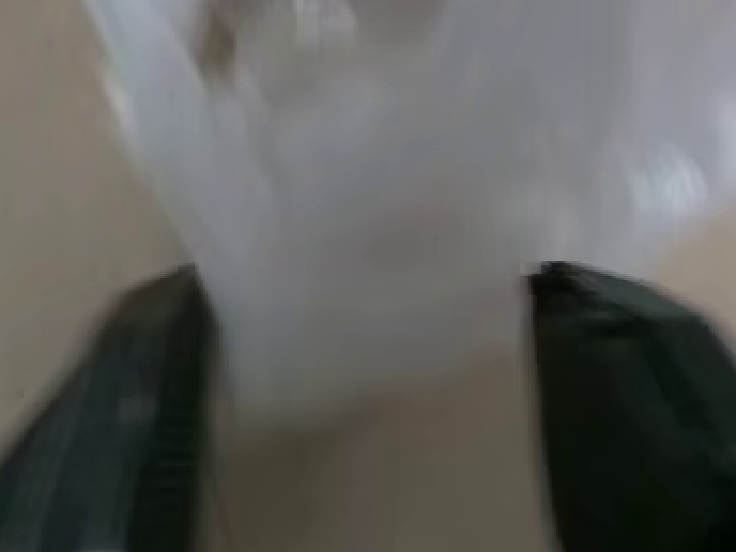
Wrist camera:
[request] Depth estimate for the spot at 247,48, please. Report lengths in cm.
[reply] About 11.3cm
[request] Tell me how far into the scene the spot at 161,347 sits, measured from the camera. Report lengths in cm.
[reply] About 7.4cm
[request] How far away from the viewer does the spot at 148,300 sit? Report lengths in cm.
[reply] About 8.1cm
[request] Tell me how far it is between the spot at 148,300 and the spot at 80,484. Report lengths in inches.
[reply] About 0.9in
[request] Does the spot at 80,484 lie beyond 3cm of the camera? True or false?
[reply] True
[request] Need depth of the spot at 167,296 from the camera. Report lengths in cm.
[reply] About 8.2cm
